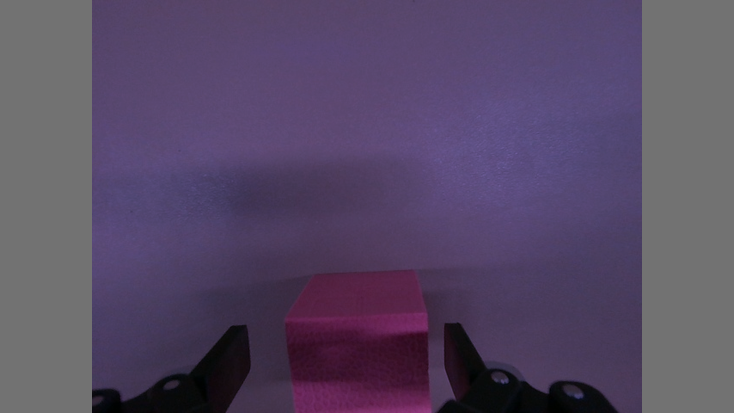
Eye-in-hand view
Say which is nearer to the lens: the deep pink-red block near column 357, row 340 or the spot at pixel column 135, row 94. The deep pink-red block near column 357, row 340.
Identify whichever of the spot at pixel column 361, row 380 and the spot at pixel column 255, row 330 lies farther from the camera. The spot at pixel column 255, row 330.
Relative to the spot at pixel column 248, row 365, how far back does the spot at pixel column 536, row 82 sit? About 0.033 meters.
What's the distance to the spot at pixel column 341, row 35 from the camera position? About 0.183 meters.
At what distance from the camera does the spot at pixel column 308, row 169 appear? About 0.192 meters.
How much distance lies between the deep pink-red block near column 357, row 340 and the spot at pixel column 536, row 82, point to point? About 0.163 meters.
